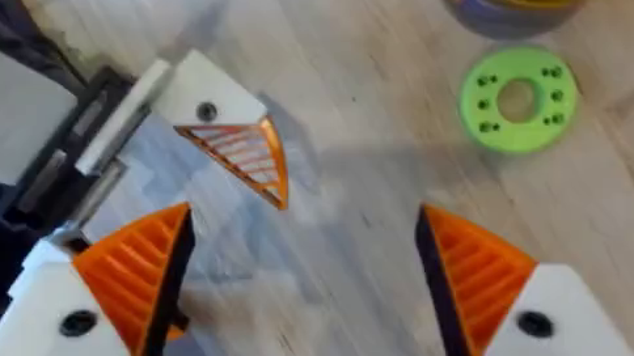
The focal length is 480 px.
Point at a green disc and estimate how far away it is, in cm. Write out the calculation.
Location: (528, 64)
Opposite edges: (460, 100), (577, 100)
Span in the image = 577 − 460 = 117 px
Real span ≈ 9.2 cm
Depth = focal length × real span / span in the image = 480 × 9.2 / 117 = 37.7 cm
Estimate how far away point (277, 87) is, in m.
0.42
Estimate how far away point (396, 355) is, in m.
0.45
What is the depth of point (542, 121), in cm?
39.0
